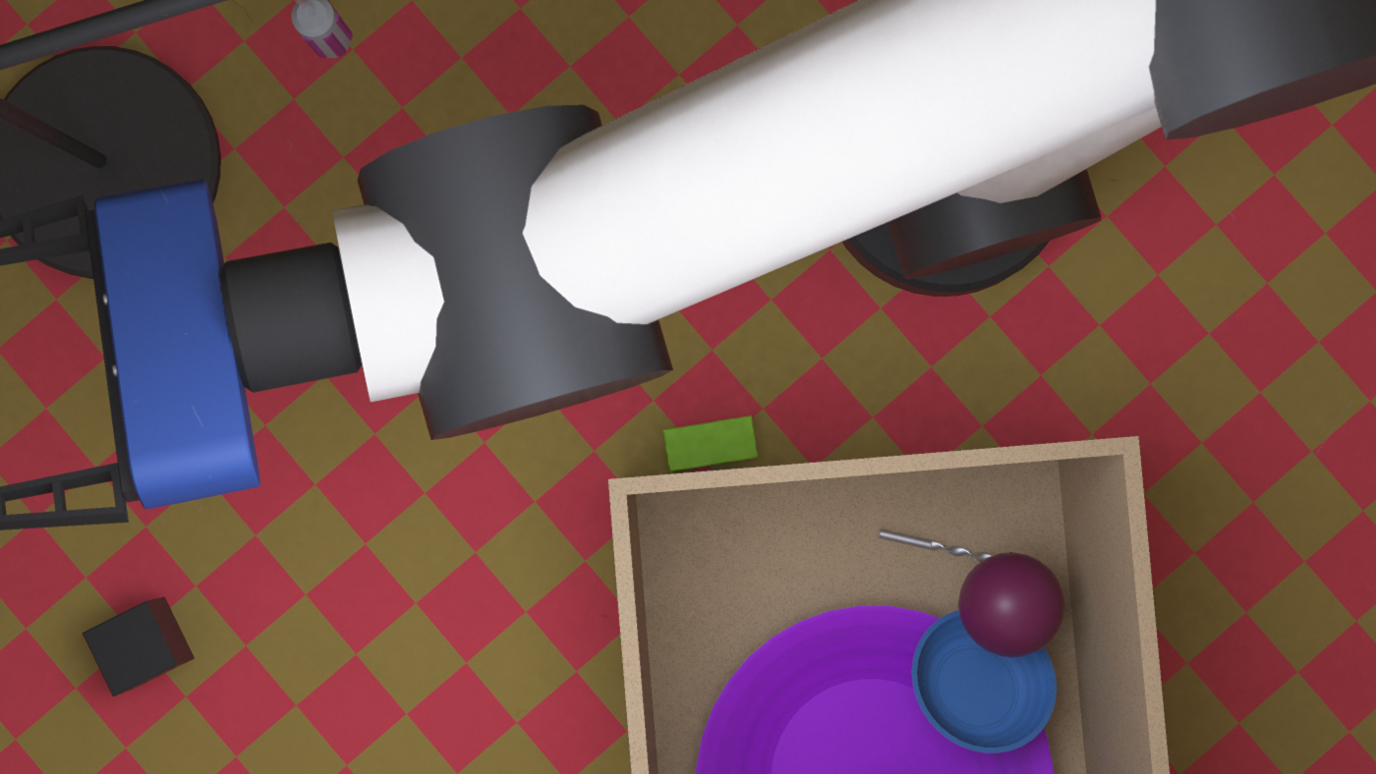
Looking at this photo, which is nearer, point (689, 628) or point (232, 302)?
point (232, 302)

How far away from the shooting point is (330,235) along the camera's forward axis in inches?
43.99

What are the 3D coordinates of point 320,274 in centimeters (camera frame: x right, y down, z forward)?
(-14.9, -4.6, 78.3)

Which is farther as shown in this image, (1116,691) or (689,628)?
(689,628)

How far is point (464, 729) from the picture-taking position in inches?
43.49

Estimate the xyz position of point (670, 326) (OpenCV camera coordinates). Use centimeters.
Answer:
(-1.0, -3.5, 111.5)

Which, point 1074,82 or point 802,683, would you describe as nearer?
point 1074,82

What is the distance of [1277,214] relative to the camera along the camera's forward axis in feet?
3.668

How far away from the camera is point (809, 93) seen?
707 mm

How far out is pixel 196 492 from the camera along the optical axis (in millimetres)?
767

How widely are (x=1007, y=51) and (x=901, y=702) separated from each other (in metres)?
0.520

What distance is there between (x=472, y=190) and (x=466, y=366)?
71mm

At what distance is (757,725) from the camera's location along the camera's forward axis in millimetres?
1092

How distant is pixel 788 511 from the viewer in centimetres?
110.7

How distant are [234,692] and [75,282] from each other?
25.5cm

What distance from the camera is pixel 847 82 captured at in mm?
699

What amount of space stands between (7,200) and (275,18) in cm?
18.6
